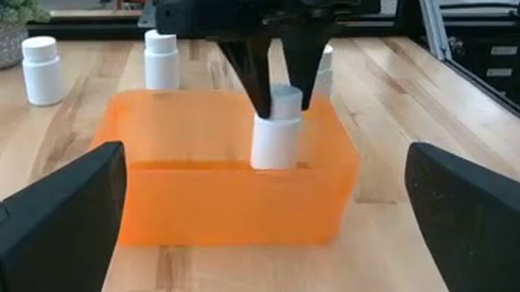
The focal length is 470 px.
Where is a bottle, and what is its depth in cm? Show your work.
Pixel: (44, 81)
Edge pixels: (36, 36), (48, 105)
Apparent size = √((48 − 36)² + (105 − 36)²) = 70 px
Actual size ≈ 8.2 cm
Depth = focal length × actual size ÷ apparent size = 470 × 8.2 ÷ 70 = 55.1 cm
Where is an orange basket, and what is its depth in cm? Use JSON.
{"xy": [201, 200], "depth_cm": 32.9}
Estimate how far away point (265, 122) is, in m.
0.379
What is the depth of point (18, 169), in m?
0.443
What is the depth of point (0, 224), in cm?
6.6
